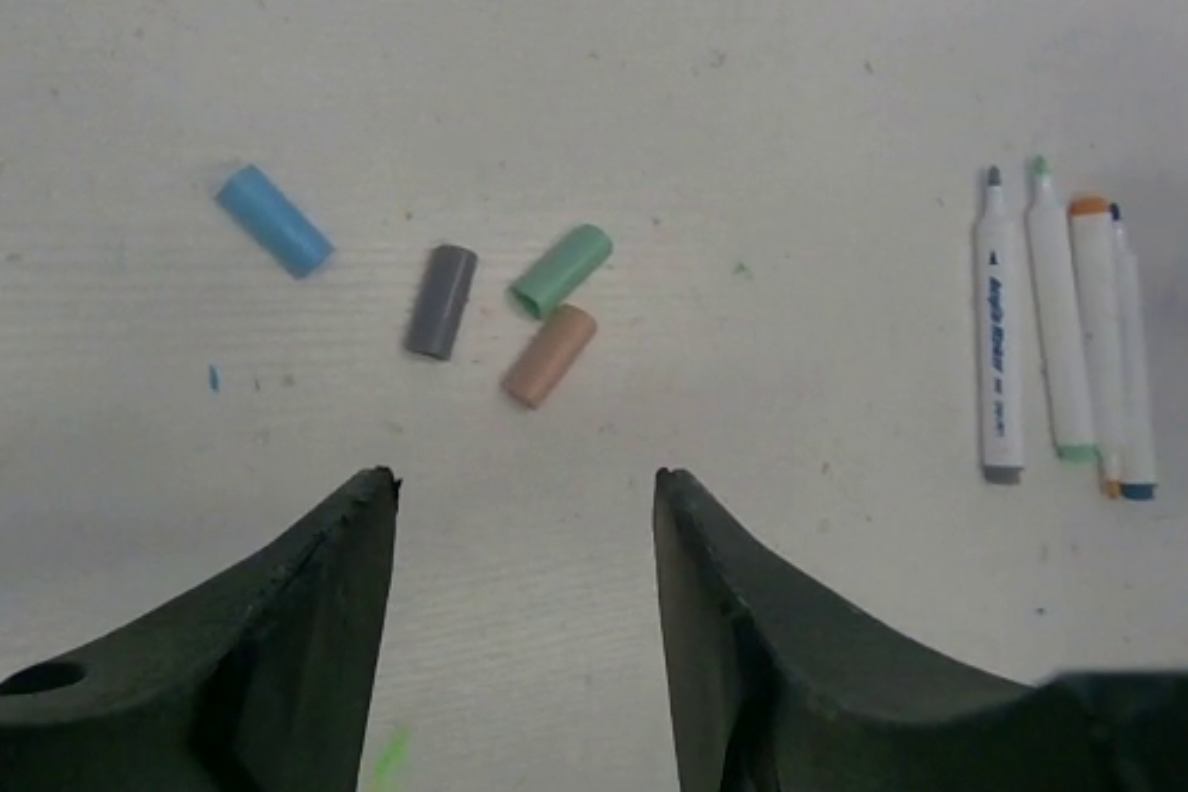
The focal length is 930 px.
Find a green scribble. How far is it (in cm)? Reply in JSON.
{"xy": [387, 764], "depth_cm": 24.6}
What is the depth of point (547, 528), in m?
0.266
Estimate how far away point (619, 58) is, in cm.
28.3
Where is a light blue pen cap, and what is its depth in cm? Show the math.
Location: (261, 208)
Opposite edges: (230, 179), (316, 265)
Size in the image = sqrt((316 - 230)**2 + (265 - 179)**2) = 122 px
Real size ~ 3.0 cm
Depth = focal length * real size / size in the image = 930 * 3.0 / 122 = 22.9 cm
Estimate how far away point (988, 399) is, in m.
0.324
